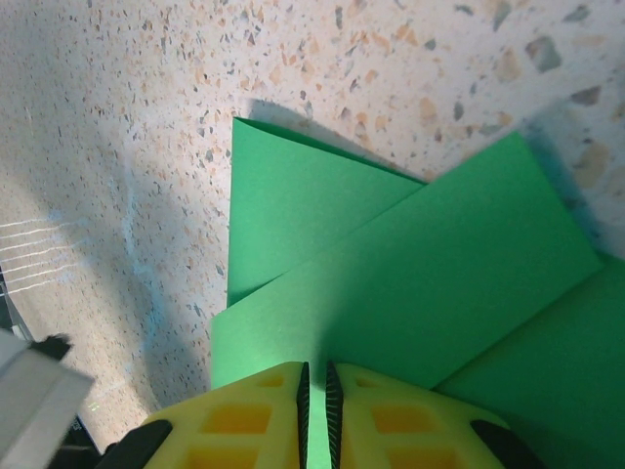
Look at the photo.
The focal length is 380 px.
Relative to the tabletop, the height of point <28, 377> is 0.051 m.
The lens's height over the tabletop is 0.060 m.
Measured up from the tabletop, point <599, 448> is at 0.000 m.
